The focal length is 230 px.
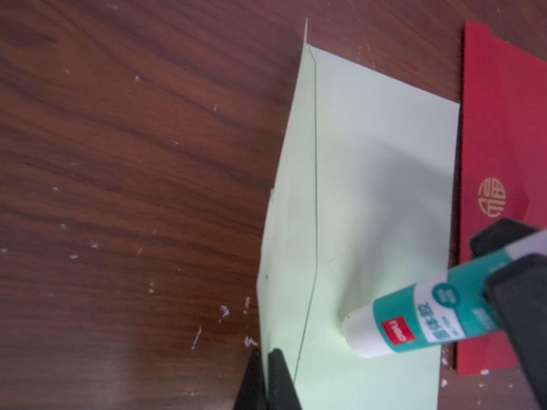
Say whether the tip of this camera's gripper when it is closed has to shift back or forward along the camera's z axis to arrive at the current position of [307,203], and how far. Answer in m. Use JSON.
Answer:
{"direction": "forward", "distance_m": 0.028}

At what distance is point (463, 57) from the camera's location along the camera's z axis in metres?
0.170

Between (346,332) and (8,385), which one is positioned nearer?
(8,385)

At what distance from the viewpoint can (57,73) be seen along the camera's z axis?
3.46 inches

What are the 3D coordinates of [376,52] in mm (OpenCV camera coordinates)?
(59, -83, 143)

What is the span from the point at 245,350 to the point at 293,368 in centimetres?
2.7

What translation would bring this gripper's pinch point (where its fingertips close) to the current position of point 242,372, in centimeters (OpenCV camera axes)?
(-1.0, 1.5, 1.0)

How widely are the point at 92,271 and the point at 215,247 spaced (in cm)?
4.7

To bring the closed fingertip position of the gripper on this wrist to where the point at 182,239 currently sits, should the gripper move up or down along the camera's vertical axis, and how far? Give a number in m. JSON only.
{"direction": "up", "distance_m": 0.043}

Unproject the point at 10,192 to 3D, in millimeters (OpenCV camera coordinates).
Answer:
(-94, -4, 79)

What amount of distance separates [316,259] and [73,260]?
0.105 m

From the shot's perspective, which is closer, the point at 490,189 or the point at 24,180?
the point at 24,180

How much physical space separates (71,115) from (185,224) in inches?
2.25

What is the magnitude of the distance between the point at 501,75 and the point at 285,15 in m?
0.168

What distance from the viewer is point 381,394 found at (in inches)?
4.98

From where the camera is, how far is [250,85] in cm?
11.5

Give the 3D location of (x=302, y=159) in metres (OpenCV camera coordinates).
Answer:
(0.015, -0.021, 0.121)

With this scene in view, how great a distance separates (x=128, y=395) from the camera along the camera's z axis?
8.5 centimetres

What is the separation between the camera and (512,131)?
0.181 metres

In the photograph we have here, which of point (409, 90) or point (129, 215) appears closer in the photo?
point (129, 215)

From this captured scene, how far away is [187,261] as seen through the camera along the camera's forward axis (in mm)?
98

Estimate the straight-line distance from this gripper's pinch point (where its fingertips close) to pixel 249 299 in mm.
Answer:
22

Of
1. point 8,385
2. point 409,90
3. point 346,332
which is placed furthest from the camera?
point 409,90

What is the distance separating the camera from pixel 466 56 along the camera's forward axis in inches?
6.65

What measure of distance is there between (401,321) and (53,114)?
0.157m

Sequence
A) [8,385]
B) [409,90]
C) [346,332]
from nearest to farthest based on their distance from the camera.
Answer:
[8,385] < [346,332] < [409,90]

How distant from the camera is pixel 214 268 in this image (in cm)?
10.1
